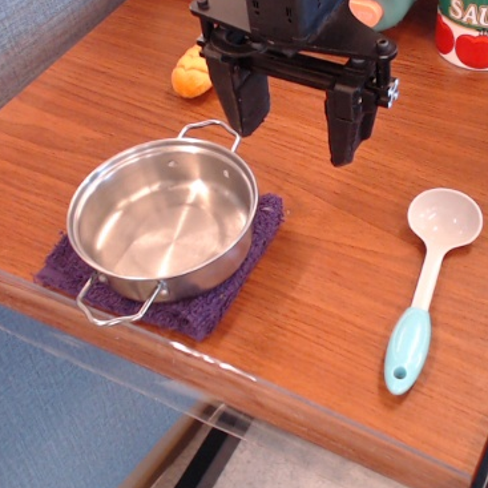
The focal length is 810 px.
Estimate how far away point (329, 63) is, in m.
0.363
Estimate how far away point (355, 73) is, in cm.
34.7
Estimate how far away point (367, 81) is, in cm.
35.0
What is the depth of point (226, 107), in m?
0.394
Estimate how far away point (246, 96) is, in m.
0.395
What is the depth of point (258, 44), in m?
0.377
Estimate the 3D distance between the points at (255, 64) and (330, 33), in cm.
4.6
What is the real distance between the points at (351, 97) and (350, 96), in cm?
0.1
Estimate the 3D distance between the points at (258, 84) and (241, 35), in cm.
3.0
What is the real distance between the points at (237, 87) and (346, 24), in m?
0.064
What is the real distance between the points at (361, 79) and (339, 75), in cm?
1.3
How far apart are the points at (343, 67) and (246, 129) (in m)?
0.069
